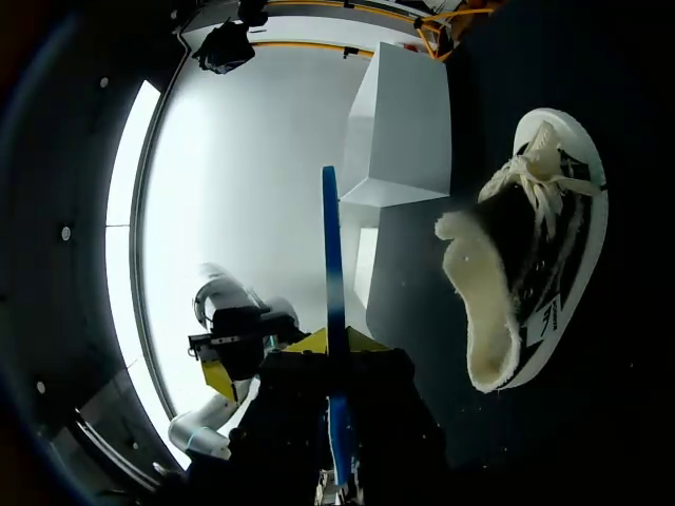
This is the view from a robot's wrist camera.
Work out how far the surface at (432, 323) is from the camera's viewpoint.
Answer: 33 centimetres.
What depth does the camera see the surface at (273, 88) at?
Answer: 127 centimetres.
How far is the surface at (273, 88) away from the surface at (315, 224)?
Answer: 109 centimetres.
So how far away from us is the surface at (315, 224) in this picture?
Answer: 151 centimetres.
